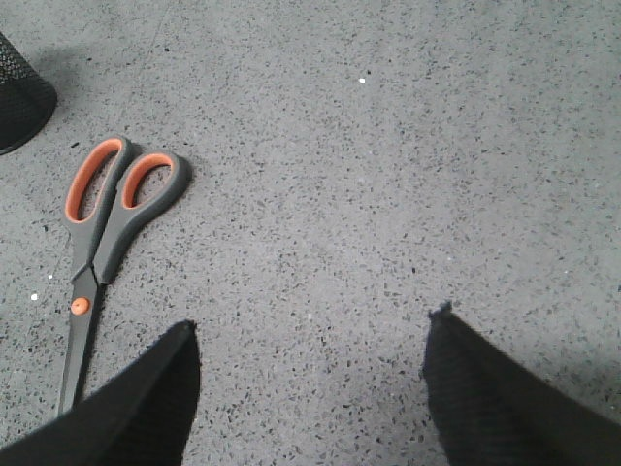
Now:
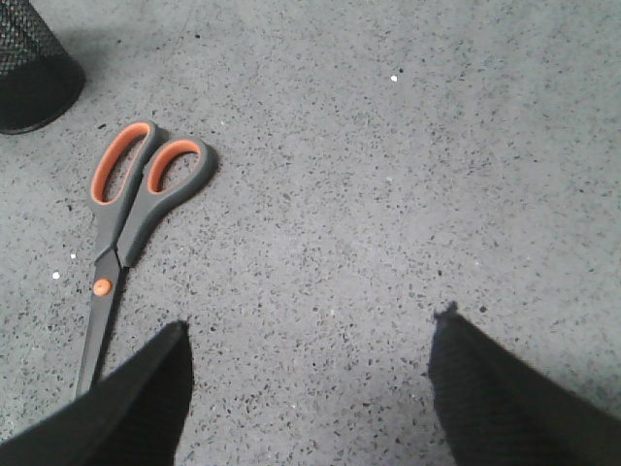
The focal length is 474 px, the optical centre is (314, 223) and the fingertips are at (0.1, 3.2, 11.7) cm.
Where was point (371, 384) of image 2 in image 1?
[350, 386]
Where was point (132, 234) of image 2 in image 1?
[108, 250]
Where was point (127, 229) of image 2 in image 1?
[103, 246]
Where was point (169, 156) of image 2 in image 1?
[142, 171]
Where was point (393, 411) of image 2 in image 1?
[373, 411]
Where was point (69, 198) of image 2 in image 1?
[44, 218]
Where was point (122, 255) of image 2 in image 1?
[99, 273]
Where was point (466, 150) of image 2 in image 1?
[434, 148]
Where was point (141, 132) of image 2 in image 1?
[113, 148]
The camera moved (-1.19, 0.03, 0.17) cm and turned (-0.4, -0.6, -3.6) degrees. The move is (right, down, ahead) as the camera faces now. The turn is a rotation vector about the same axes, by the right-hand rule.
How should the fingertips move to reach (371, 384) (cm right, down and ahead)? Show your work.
Match in image 1: (350, 386)
Lens distortion: small
Without the rotation = (350, 386) rotated by (0.4, 0.6, 3.6) degrees = (345, 385)
Shift in x = 345 − 371 = -26 px
Pixels from centre = 345 − 314 = 31 px
Depth = (focal length × move right − pixels from centre × move ahead) / shift = (474 × (-1.19) − 31 × 0.17) / (-26) = (-564.06 − 5.27) / (-26) = -569.33 / (-26) = 21.9 cm
Right of the camera = (x − centre x) × depth / focal length = (371 − 314) × 21.9 / 474 = 2.6 cm
Down from the camera = (y − centre y) × depth / focal length = (384 − 223) × 21.9 / 474 = 7.4 cm
From the fingertips = (right, down, depth) − fingertips = (2.6, 7.4, 21.9) − (0.1, 3.2, 11.7) = (2.5, 4.2, 10.2) cm
Would the fingertips close on that exact spot? no
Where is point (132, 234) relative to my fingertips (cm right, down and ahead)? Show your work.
Match in image 1: (108, 250)
Lens distortion: small
Without the rotation = (108, 250) rotated by (0.4, 0.6, 3.6) degrees = (113, 234)
Shift in x = 113 − 132 = -19 px
Pixels from centre = 113 − 314 = -201 px
Depth = (focal length × move right − pixels from centre × move ahead) / shift = (474 × (-1.19) − (-201) × 0.17) / (-19) = (-564.06 − (-34.17)) / (-19) = -529.89 / (-19) = 27.9 cm
Right of the camera = (x − centre x) × depth / focal length = (132 − 314) × 27.9 / 474 = -10.7 cm
Down from the camera = (y − centre y) × depth / focal length = (234 − 223) × 27.9 / 474 = 0.6 cm
From the fingertips = (right, down, depth) − fingertips = (-10.7, 0.6, 27.9) − (0.1, 3.2, 11.7) = (-10.8, -2.6, 16.2) cm
Would the fingertips close on that exact spot? no
